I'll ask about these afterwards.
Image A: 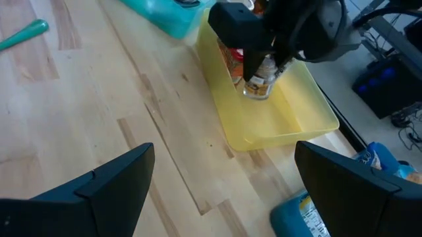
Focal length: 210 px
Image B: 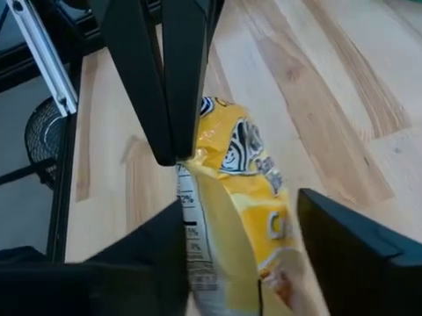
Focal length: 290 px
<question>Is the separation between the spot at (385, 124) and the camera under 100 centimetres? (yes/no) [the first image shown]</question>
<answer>No</answer>
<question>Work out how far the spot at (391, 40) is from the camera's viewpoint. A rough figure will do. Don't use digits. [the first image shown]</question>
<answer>Two hundred twenty-eight centimetres</answer>
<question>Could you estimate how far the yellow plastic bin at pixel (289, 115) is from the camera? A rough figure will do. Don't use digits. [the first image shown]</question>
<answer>Forty-two centimetres</answer>
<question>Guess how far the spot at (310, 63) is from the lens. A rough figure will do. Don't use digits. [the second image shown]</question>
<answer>Twenty-eight centimetres</answer>
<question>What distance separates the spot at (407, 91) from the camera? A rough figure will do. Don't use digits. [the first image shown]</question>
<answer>Two hundred ten centimetres</answer>
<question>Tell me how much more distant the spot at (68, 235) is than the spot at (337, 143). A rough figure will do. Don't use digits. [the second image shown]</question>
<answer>Four centimetres</answer>
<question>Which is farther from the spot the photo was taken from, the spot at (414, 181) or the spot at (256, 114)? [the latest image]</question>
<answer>The spot at (256, 114)</answer>
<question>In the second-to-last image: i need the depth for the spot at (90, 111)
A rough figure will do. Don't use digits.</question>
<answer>Twenty-seven centimetres</answer>
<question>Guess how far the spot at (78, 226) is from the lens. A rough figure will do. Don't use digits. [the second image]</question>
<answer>Twenty-eight centimetres</answer>
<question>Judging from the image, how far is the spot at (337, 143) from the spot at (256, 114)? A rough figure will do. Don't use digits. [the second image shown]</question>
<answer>Eight centimetres</answer>
